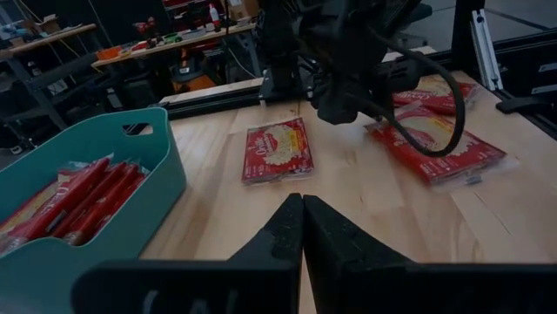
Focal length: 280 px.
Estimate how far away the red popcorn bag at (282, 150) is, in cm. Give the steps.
Actual size ~ 10.2 cm
Opposite edges: (244, 159), (308, 145)
Apparent size = sqrt((308 - 244)**2 + (159 - 145)**2) = 66 px
Distance from the camera = focal length * actual size / apparent size = 280 * 10.2 / 66 = 43.3 cm
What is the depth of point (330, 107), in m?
0.379
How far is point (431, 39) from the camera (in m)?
2.747
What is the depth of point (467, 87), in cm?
46.6
